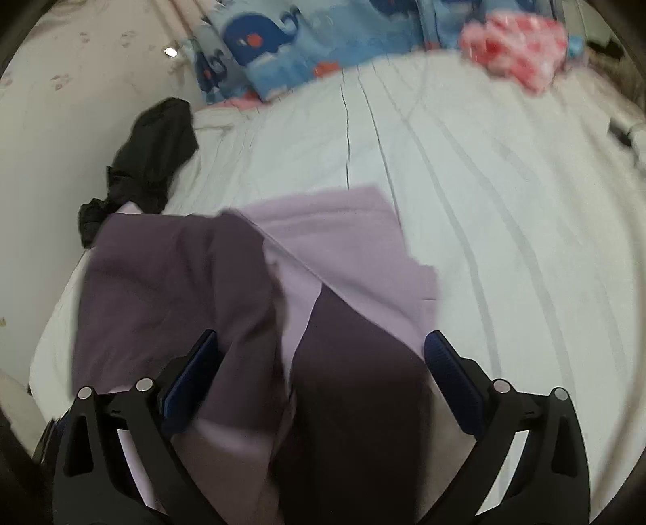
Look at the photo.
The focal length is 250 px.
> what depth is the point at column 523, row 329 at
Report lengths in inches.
5.1 inches
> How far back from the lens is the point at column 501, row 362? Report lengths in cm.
12.6 centimeters
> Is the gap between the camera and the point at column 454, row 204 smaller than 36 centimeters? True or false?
True
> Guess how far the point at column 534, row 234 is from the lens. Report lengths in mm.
163 millimeters
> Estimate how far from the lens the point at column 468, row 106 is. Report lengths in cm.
33.0 centimeters
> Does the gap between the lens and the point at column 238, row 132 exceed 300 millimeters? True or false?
True
